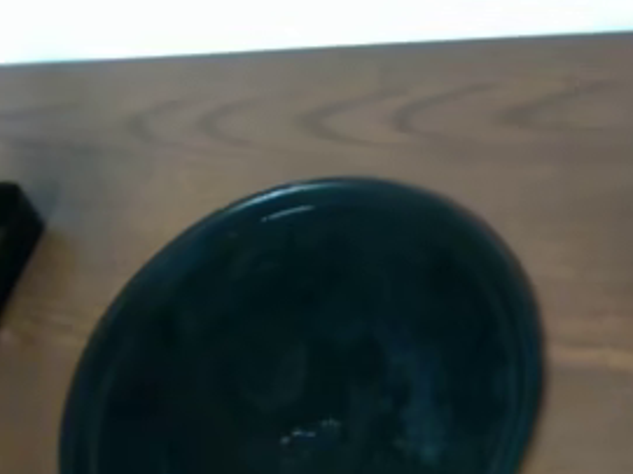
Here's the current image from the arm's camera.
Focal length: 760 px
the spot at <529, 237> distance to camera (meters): 0.59
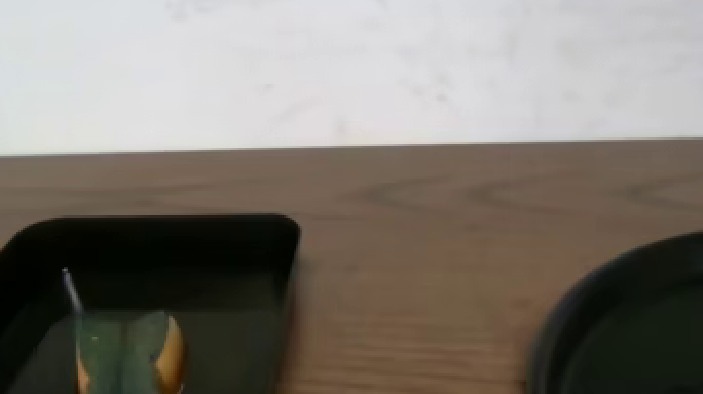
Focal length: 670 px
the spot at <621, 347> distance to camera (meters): 0.36
